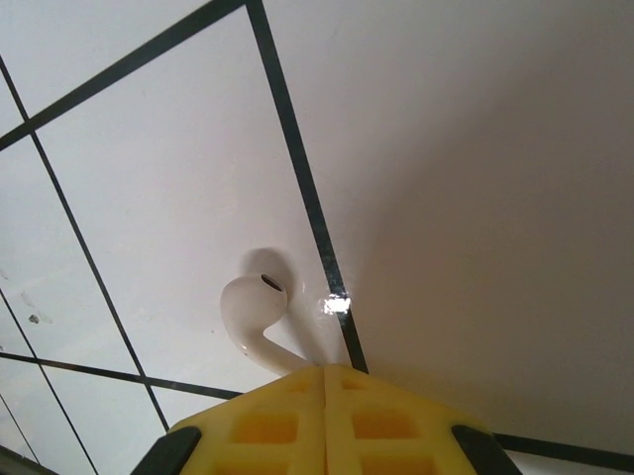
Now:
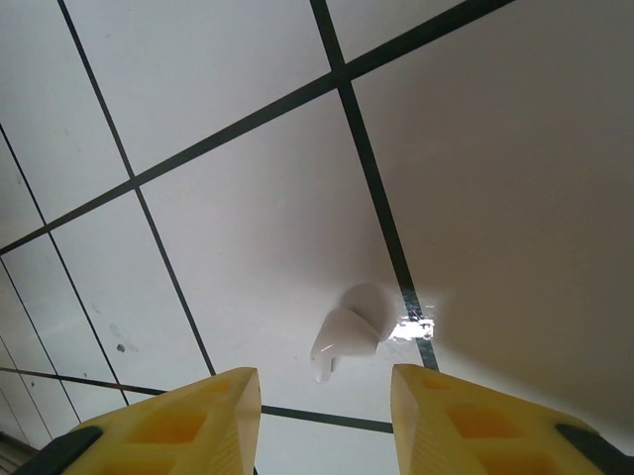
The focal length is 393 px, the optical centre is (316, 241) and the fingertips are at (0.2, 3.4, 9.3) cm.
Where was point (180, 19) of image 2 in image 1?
out of view
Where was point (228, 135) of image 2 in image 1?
[128, 66]
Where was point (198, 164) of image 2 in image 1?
[98, 103]
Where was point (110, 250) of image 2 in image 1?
[11, 208]
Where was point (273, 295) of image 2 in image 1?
[186, 261]
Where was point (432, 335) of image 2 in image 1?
[353, 309]
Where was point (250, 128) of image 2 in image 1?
[152, 56]
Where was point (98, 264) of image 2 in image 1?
[1, 224]
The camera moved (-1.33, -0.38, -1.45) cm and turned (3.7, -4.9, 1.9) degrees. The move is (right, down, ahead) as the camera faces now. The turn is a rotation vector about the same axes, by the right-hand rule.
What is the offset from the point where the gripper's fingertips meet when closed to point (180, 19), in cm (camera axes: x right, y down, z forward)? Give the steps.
In image 1: out of view, so can't triangulate
Depth ≈ 11.3 cm
Right of the camera = (x − centre x) × depth / focal length = (180 − 316) × 11.3 / 393 = -3.9 cm
Down from the camera = (y − centre y) × depth / focal length = (19 − 241) × 11.3 / 393 = -6.4 cm
Offset = (right, down, depth) − fingertips = (-3.9, -6.4, 11.3) − (0.2, 3.4, 9.3) = (-4.1, -9.8, 2.0) cm
Between the fingers? no
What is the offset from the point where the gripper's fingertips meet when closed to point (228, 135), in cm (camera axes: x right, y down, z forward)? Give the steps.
In image 1: (128, 66)
Lens distortion: small
Corrected for the turn = (128, 66) rotated by (-3.7, 4.9, -1.9) degrees = (167, 107)
Parallax in x = 167 − 228 = -61 px
Pixels from centre = 167 − 316 = -149 px
Depth = (focal length × move right − pixels from centre × move ahead) / parallax = (393 × (-1.33) − (-149) × (-1.45)) / (-61) = (-522.69 − 216.05) / (-61) = -738.74 / (-61) = 12.1 cm
Right of the camera = (x − centre x) × depth / focal length = (228 − 316) × 12.1 / 393 = -2.7 cm
Down from the camera = (y − centre y) × depth / focal length = (135 − 241) × 12.1 / 393 = -3.3 cm
Offset = (right, down, depth) − fingertips = (-2.7, -3.3, 12.1) − (0.2, 3.4, 9.3) = (-2.9, -6.7, 2.8) cm
Between the fingers? no
